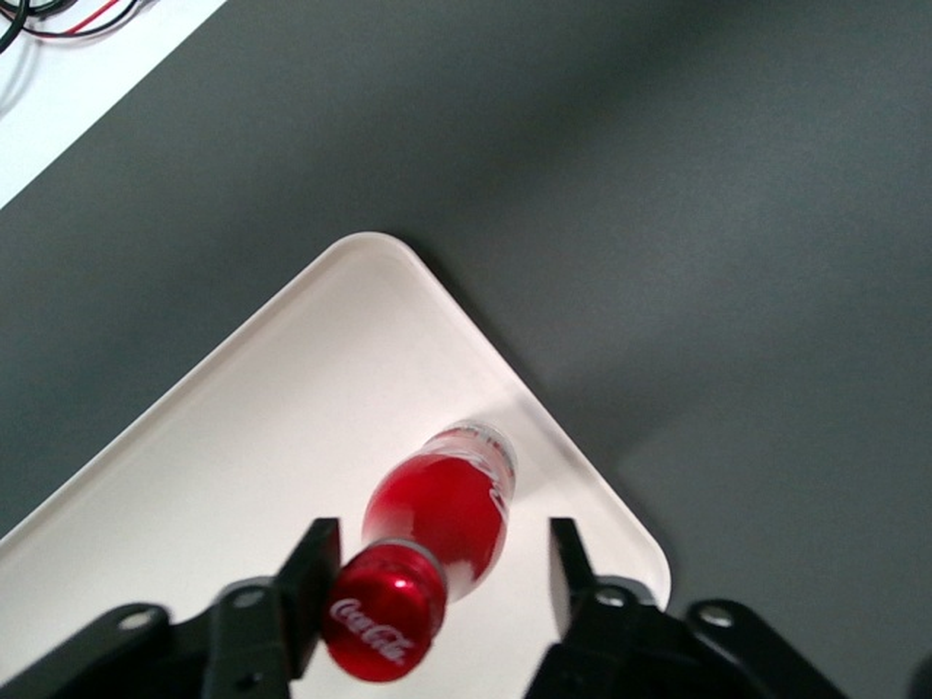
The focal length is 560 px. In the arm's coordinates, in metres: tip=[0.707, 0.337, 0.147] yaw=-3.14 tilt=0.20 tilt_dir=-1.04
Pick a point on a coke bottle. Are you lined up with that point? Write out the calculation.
Coke bottle: at (439, 533)
Going straight down, the gripper lands at: (437, 542)
Error right in the picture ~ -0.002 m
Error up in the picture ~ -0.001 m
Picture right, in the arm's axes = (cos(yaw), sin(yaw)) = (cos(-3.14), sin(-3.14)) = (-1.000, -0.002)
Picture up, in the arm's axes = (-sin(yaw), cos(yaw)) = (0.002, -1.000)
Move = error right * picture right + error up * picture up = -0.002 * (-1.000, -0.002) + (-0.001) * (0.002, -1.000) = (0.002, 0.001) m
Goal = tip + move = (0.707, 0.337) + (0.002, 0.001) = (0.709, 0.338) m
Distance to move = sqrt(0.002**2 + 0.001**2) = 0.002 m
Lined up (within 0.02 m)? 0.002 < 0.02, so yes
